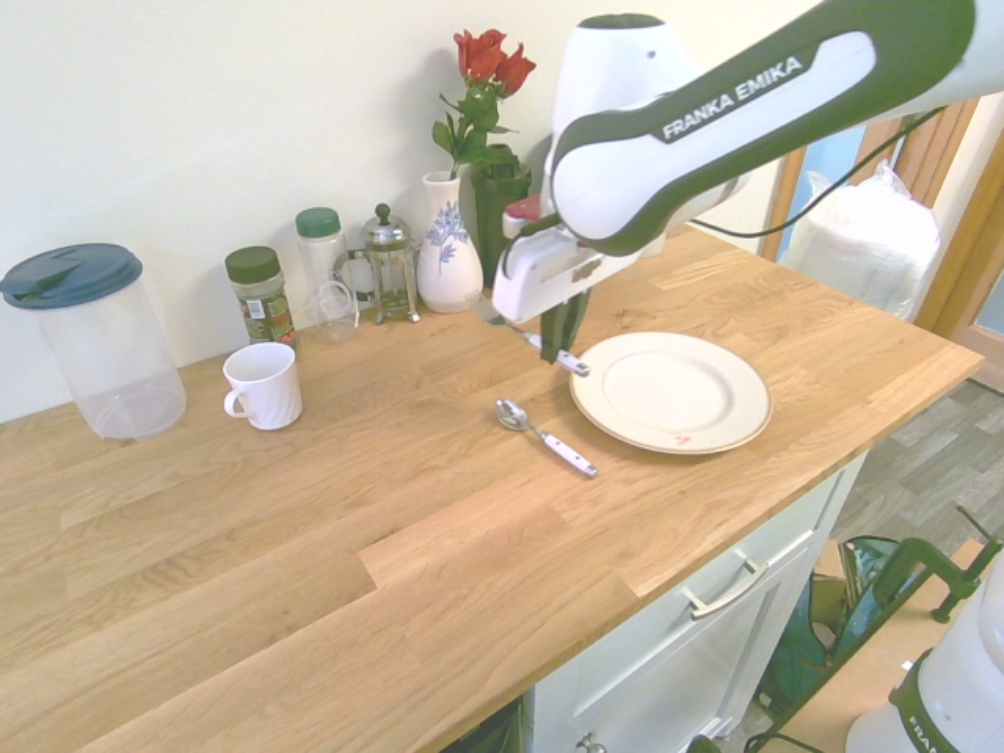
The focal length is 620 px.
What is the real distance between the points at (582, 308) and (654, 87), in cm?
25.4
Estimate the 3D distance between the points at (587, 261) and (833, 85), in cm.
31.5
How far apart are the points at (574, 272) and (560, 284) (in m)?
0.020
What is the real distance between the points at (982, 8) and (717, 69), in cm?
11.7
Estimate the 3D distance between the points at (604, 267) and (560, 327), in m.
0.078
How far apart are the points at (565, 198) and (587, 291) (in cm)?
23.8
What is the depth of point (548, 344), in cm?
70.4
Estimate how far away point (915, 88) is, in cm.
29.9
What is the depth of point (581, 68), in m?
0.480
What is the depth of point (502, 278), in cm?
57.4
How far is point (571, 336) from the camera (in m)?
0.695
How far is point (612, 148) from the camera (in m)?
0.397
